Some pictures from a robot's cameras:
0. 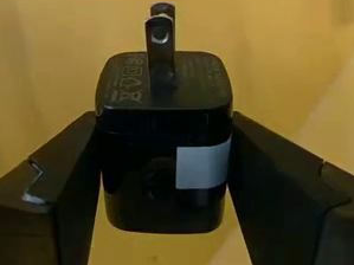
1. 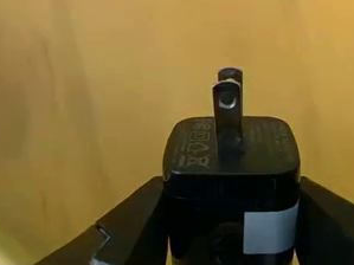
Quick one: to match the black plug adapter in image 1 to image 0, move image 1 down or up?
up
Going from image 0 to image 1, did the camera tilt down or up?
up
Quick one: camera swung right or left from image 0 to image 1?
left
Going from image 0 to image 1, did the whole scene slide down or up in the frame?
down
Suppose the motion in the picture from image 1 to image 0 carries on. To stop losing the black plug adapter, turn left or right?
left
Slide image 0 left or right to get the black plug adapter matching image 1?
right
